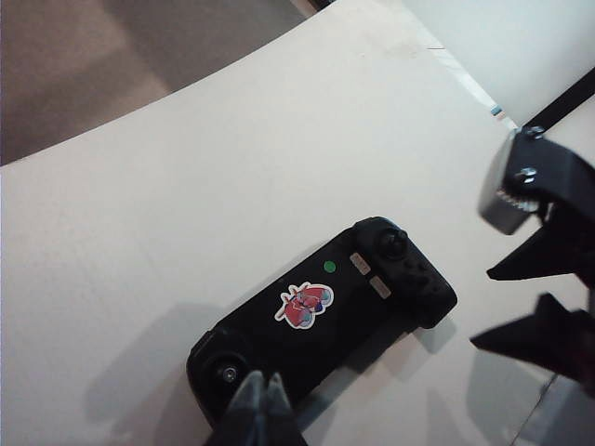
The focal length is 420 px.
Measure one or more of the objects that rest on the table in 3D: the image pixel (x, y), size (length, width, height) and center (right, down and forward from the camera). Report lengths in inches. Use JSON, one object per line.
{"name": "black handheld game controller", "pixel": [303, 325], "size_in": [8.3, 3.9, 1.9], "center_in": [0.6, 2.8, 13.2]}

